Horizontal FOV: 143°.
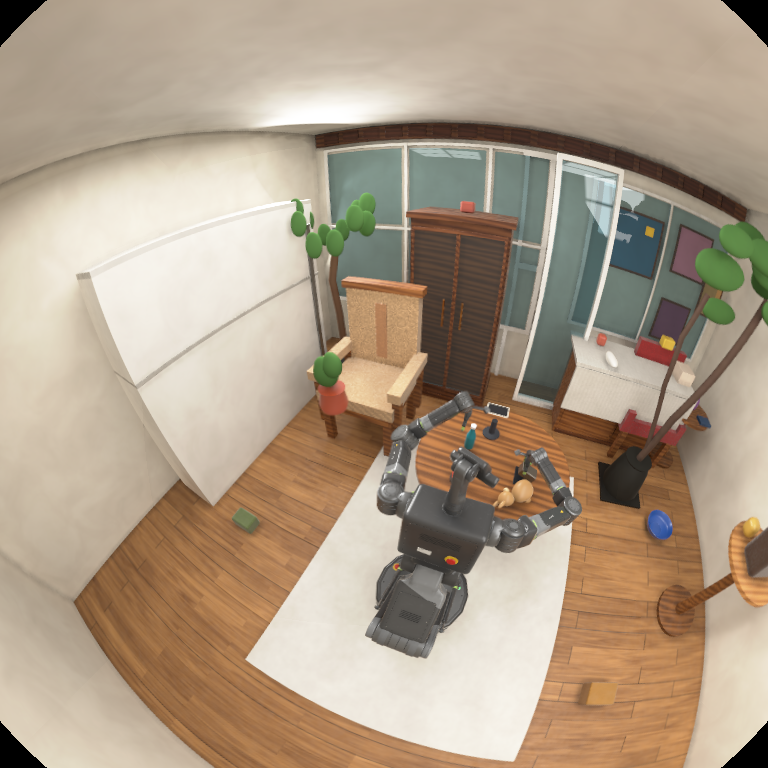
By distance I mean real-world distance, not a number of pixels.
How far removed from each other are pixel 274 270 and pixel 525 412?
2.708 m

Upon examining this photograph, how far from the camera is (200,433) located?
1.894 meters

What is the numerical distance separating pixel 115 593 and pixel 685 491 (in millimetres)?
5143

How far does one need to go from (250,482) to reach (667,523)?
3646 mm

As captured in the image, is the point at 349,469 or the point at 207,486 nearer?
the point at 207,486

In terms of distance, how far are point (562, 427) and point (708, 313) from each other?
1739 millimetres

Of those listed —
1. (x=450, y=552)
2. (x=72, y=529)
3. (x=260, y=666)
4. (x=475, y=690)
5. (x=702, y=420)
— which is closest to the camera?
(x=450, y=552)

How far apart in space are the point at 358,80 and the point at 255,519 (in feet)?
9.489

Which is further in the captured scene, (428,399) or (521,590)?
(428,399)

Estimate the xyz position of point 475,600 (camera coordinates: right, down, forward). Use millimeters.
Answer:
(574, 1359, 1543)

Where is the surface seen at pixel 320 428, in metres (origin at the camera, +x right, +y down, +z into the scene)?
(-0.598, 0.419, 2.840)

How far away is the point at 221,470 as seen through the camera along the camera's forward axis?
2.149 m

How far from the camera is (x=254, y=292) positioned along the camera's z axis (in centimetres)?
207.7

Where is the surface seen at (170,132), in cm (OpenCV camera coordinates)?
(-148.3, -174.7, 125.2)

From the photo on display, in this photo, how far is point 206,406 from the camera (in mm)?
1907

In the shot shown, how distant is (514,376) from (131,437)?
3.864 m

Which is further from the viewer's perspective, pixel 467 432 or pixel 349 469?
pixel 349 469

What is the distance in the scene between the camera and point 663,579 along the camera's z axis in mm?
1325

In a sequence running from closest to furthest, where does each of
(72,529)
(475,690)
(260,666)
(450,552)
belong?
(450,552), (475,690), (260,666), (72,529)

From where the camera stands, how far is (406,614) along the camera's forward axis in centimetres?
100.6

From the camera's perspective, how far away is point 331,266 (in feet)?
8.250

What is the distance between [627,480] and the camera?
1878 millimetres

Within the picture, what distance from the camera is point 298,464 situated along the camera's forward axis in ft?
8.187
